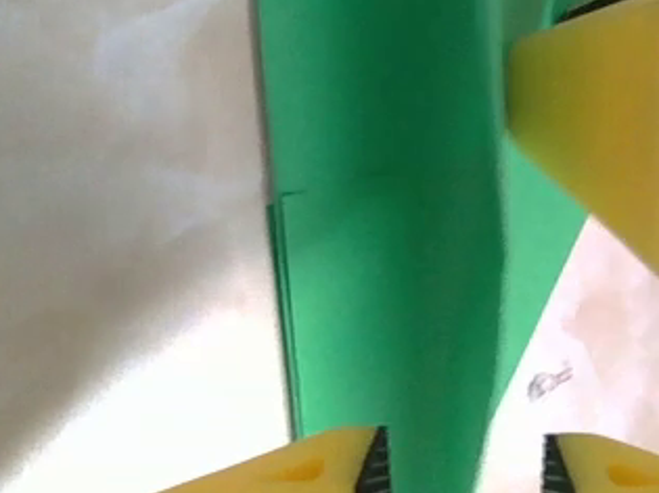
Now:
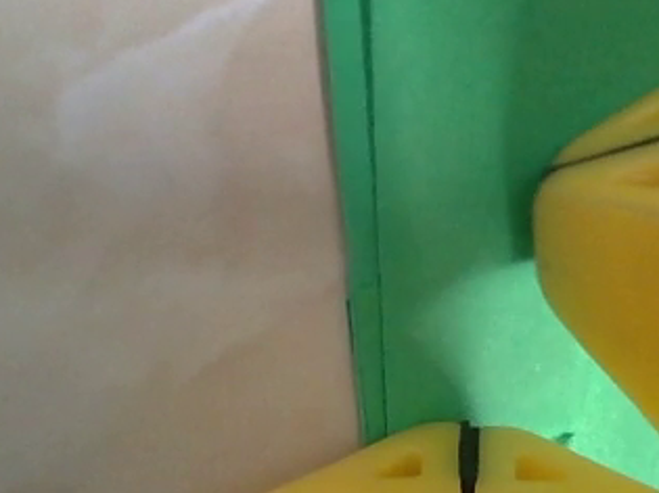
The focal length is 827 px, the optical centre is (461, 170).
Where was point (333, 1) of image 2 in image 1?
[262, 0]
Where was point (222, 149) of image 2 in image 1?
[192, 88]
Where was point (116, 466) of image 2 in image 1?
[112, 305]
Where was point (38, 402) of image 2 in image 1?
[67, 246]
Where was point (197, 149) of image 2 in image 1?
[176, 86]
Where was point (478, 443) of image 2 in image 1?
on the gripper
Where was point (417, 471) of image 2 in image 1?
on the gripper
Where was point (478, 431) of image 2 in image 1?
on the gripper
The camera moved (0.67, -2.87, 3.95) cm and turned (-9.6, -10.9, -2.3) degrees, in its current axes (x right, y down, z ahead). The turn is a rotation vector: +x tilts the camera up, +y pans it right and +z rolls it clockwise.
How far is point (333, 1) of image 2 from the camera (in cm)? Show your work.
Match in image 1: (262, 0)
Lens distortion: small
Corrected for the turn = (262, 0) rotated by (9.6, 10.9, 2.3) degrees = (427, -150)
Disparity in y = -150 − 1 = -151 px
Pixels from centre = -150 − 170 = -320 px
Depth = (focal length × move down − pixels from centre × move ahead) / disparity = (827 × (-2.87) − (-320) × 3.95) / (-151) = (-2373.49 − (-1264)) / (-151) = -1109.49 / (-151) = 7.3 cm
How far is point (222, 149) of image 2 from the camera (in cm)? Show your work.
Match in image 1: (192, 88)
Lens distortion: small
Corrected for the turn = (192, 88) rotated by (9.6, 10.9, 2.3) degrees = (359, -57)
Disparity in y = -57 − 149 = -206 px
Pixels from centre = -57 − 170 = -227 px
Depth = (focal length × move down − pixels from centre × move ahead) / disparity = (827 × (-2.87) − (-227) × 3.95) / (-206) = (-2373.49 − (-896.65)) / (-206) = -1476.84 / (-206) = 7.2 cm
